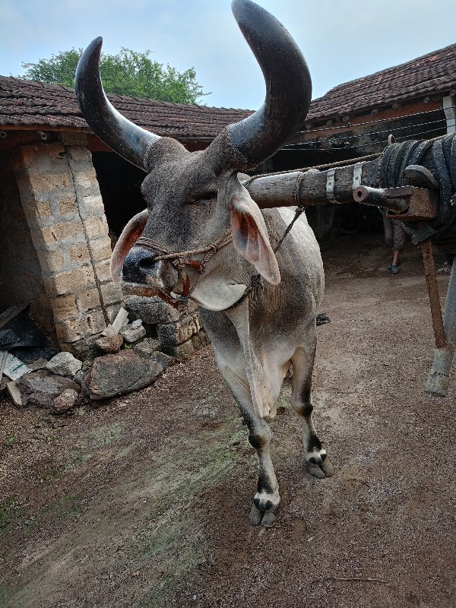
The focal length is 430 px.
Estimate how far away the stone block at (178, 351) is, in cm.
525.8
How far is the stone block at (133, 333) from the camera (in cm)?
522.3
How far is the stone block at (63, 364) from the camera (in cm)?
465.4
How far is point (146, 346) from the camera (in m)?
5.137
